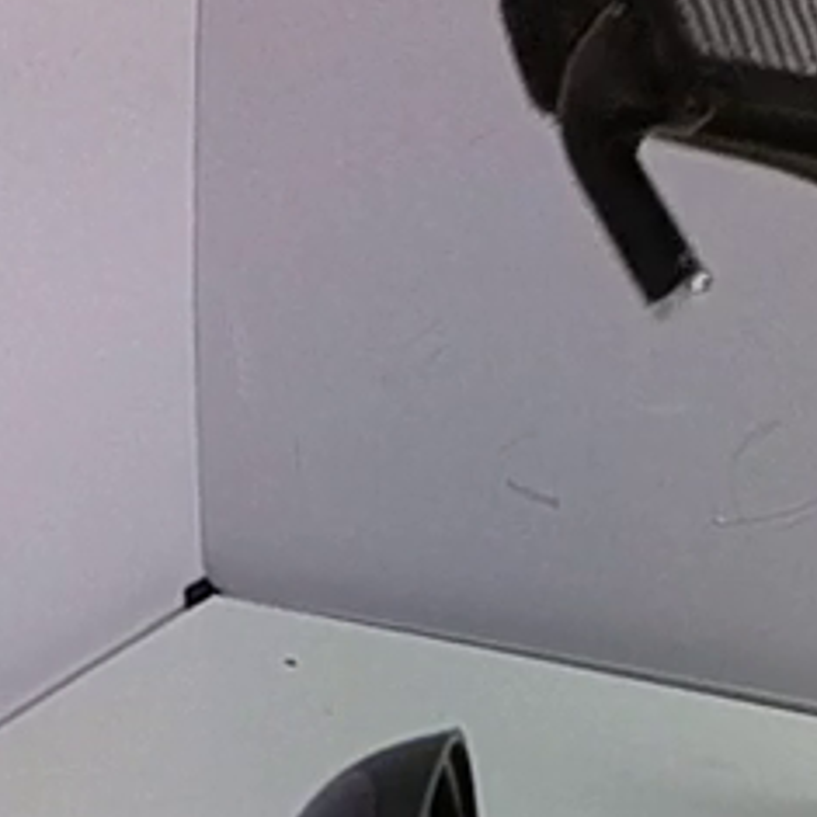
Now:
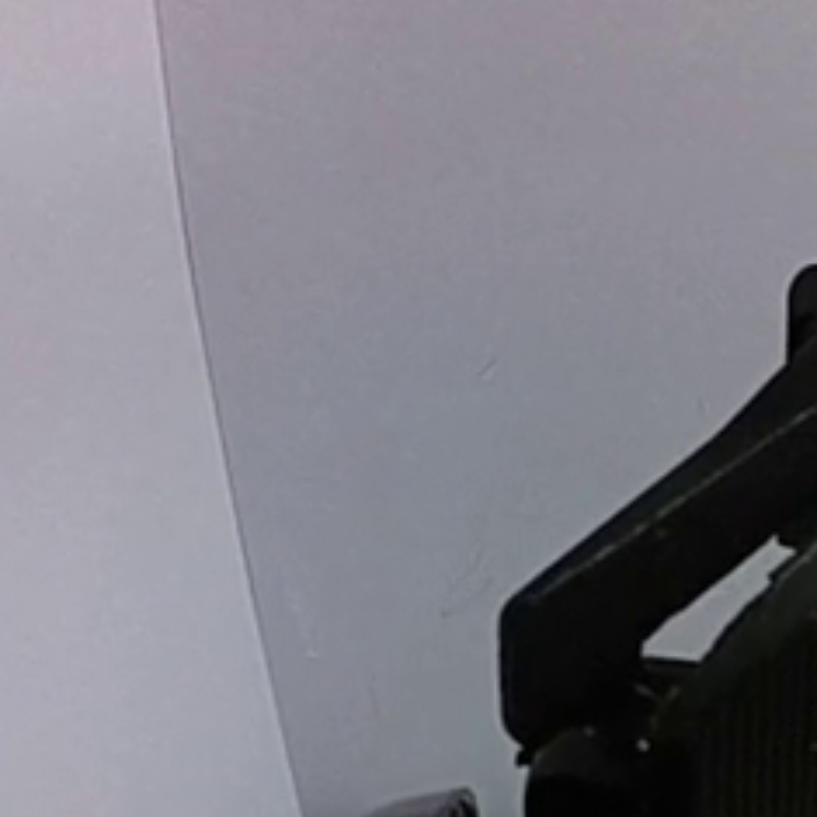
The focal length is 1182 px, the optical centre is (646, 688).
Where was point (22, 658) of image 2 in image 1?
out of view
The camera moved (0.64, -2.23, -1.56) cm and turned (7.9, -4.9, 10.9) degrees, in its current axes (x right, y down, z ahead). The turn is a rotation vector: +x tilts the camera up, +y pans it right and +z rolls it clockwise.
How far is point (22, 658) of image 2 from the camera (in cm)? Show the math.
In image 1: out of view, so can't triangulate
Depth ≈ 70.5 cm
